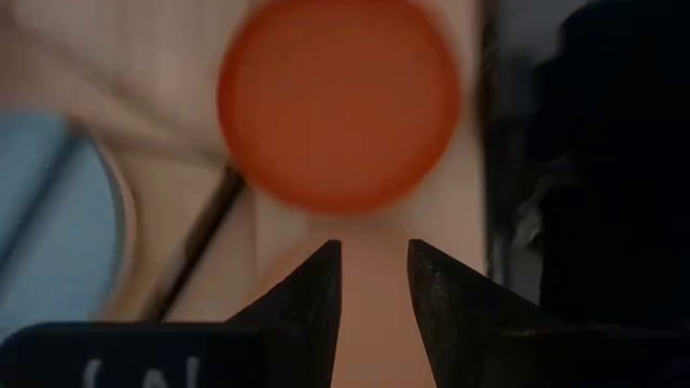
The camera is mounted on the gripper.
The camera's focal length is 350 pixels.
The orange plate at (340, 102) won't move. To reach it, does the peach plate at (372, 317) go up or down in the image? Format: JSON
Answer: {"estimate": "up"}
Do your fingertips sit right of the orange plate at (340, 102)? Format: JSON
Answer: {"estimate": true}
